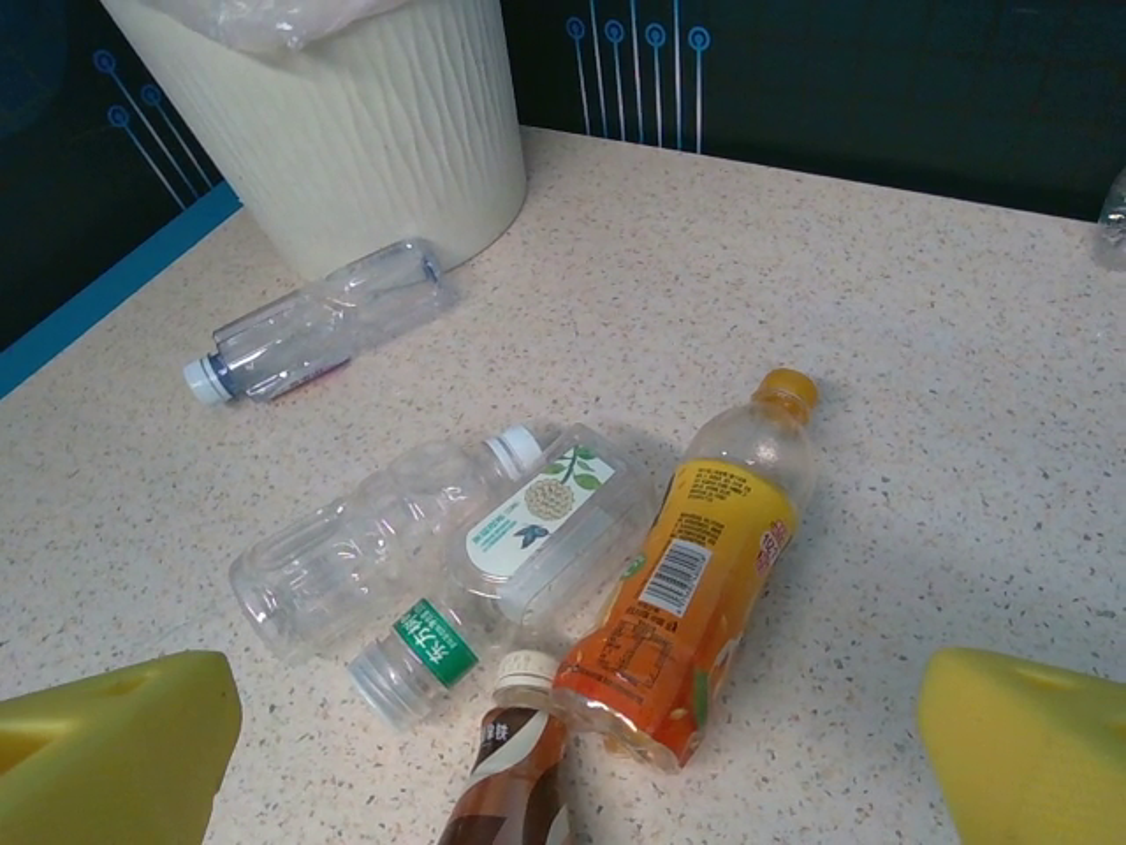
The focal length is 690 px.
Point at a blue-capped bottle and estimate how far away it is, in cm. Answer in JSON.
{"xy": [319, 324], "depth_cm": 46.1}
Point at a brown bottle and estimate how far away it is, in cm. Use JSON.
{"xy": [512, 775], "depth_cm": 26.6}
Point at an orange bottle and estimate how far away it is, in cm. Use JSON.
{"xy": [704, 564], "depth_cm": 28.7}
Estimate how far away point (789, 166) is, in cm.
55.7
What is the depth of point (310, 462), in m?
0.44
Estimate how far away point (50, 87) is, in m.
0.56
